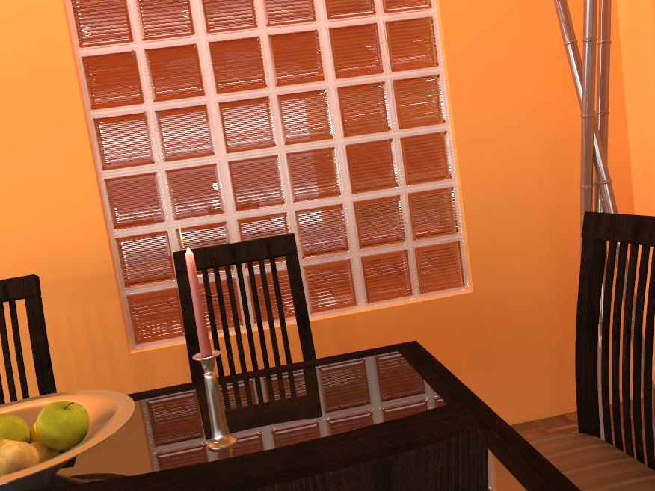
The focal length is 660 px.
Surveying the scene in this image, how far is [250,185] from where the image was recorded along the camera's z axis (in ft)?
6.61

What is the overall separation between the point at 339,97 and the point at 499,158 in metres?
0.54

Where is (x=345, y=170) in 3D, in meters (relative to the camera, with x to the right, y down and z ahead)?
(0.06, -0.23, 2.05)

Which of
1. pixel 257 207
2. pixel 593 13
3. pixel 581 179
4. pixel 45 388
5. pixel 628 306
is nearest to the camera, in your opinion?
pixel 628 306

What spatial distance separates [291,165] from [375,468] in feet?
5.61

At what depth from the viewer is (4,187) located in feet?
6.23

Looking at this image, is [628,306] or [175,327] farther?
[175,327]

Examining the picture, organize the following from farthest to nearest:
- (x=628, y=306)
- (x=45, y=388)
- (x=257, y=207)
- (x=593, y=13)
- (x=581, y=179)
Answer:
(x=257, y=207) → (x=581, y=179) → (x=593, y=13) → (x=45, y=388) → (x=628, y=306)

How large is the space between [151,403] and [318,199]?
0.99 meters

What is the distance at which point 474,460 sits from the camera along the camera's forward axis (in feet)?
1.25

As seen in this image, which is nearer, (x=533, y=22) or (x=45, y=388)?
(x=45, y=388)

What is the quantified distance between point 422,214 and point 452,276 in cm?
23

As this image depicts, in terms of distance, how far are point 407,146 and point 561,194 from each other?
54 centimetres

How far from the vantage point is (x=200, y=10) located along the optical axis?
1.93 m

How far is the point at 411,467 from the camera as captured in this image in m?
0.37

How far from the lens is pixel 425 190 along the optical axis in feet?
6.84

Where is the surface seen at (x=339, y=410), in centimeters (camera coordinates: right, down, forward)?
(2, 25, 102)

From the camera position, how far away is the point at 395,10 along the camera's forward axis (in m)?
2.01

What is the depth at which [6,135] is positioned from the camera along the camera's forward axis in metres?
1.88

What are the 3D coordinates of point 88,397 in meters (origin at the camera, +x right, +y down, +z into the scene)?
(-0.37, 0.24, 1.04)

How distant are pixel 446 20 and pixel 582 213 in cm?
71

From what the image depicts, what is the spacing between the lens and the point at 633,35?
204 centimetres
